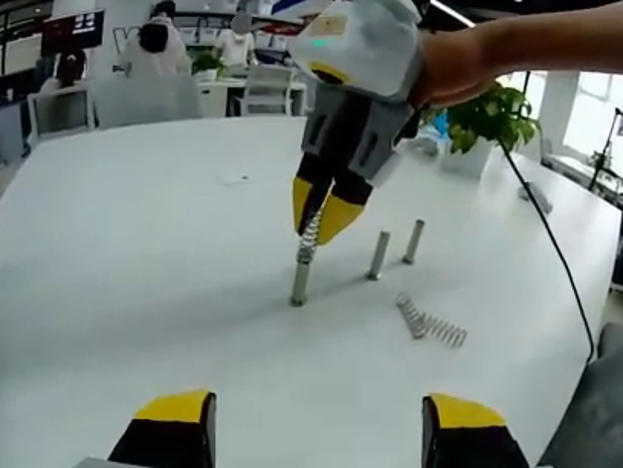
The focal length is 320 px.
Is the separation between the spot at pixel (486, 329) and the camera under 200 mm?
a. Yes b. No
b. No
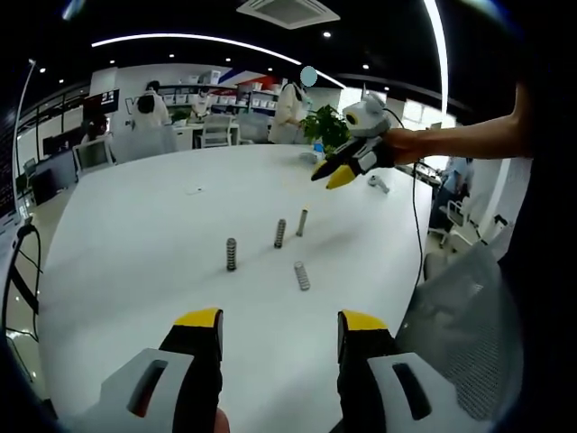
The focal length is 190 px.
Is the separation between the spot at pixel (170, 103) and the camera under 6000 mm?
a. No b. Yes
b. Yes
